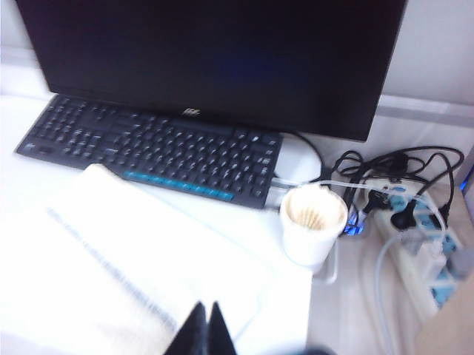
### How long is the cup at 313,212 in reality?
Roughly 10.1 centimeters.

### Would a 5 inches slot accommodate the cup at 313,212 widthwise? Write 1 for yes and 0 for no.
1

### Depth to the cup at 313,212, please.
Its depth is about 40.3 centimeters.

